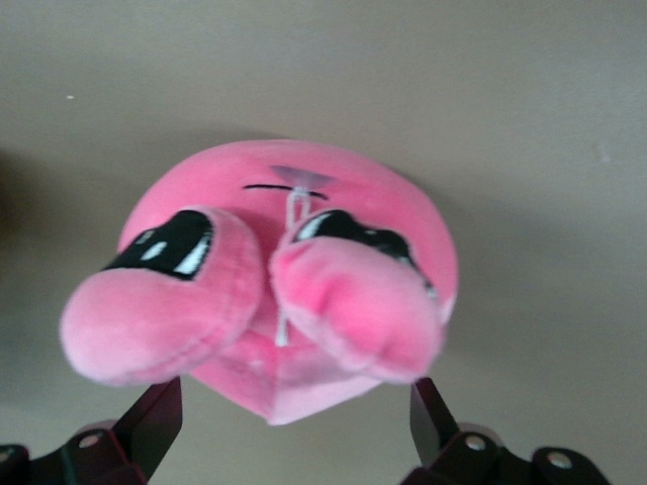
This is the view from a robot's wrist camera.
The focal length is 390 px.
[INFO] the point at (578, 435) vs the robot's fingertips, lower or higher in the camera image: lower
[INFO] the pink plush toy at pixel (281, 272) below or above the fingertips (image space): above
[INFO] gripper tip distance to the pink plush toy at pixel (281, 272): 2.7 in
